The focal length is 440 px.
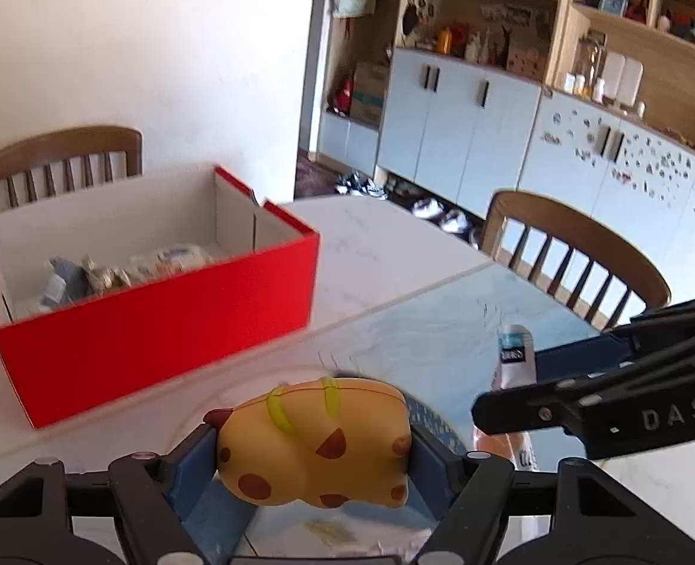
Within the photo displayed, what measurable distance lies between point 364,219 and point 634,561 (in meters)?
0.657

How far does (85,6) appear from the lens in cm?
78.6

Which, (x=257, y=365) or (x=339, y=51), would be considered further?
(x=339, y=51)

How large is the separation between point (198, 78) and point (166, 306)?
1026 mm

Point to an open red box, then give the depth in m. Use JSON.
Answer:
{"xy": [156, 323], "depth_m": 0.313}

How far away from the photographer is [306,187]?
2848mm

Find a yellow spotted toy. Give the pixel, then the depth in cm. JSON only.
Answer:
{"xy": [316, 442], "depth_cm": 13.0}

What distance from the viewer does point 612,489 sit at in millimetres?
75

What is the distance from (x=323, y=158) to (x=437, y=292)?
283.8cm

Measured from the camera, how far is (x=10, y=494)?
6.4 cm

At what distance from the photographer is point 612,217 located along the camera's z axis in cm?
177.0

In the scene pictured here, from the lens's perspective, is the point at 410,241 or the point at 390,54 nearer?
the point at 410,241

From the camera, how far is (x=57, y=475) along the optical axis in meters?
0.074

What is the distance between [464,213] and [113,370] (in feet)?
7.945

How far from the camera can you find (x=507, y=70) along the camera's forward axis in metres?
2.127

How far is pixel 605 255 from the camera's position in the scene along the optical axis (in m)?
0.810

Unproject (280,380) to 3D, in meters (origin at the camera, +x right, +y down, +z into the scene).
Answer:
(-0.059, 0.086, 0.380)

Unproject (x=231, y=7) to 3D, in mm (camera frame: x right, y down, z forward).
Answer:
(-301, -781, 1043)

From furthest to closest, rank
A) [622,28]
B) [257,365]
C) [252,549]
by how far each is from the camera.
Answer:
[622,28], [257,365], [252,549]
